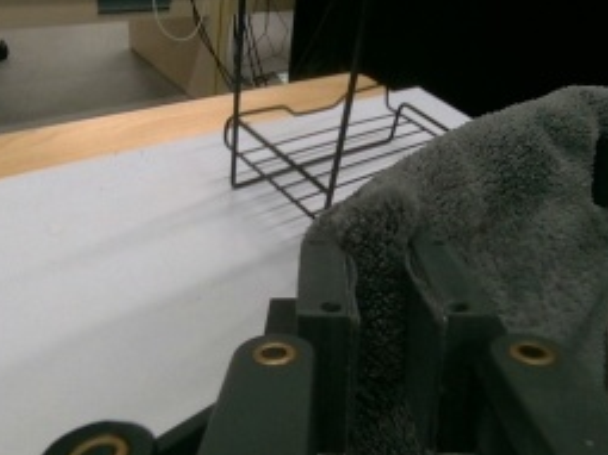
[request] depth of the spot at (132, 25)
[reply] 205.1cm
[request] Which is closest to the camera between the spot at (177, 96) and the spot at (75, 344)?
[reply] the spot at (75, 344)
[request] Camera distance of the spot at (196, 351)?
[reply] 29.8cm
[request] The spot at (115, 113) closer than the spot at (396, 372)?
[reply] nope
[request] Camera distance of the spot at (382, 339)?
[reply] 9.7cm
[request] How far do you reckon the spot at (132, 25) is from the spot at (396, 372)?
[reply] 222.5cm
